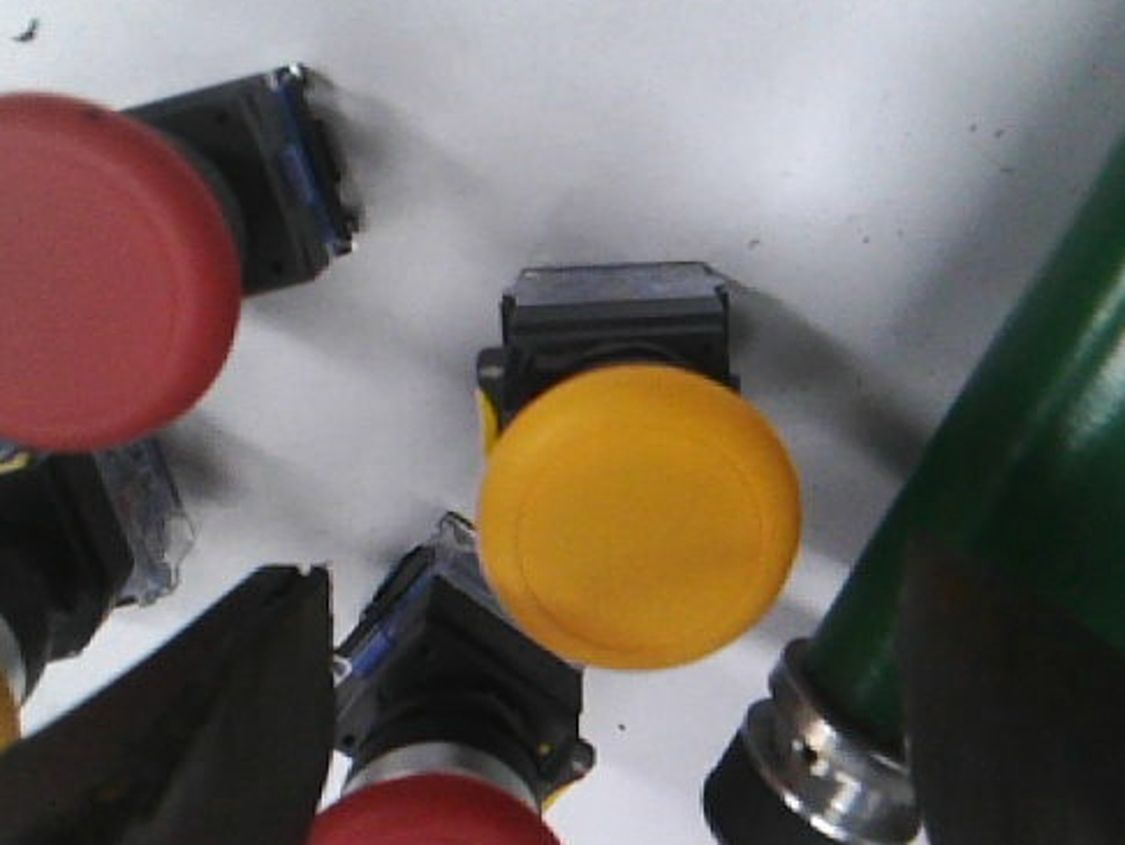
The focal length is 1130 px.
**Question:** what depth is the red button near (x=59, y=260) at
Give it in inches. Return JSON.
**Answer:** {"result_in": 4.7}

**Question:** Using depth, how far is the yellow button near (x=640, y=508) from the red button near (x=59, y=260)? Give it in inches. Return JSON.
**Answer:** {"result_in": 2.7}

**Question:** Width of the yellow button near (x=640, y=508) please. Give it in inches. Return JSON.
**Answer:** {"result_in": 1.5}

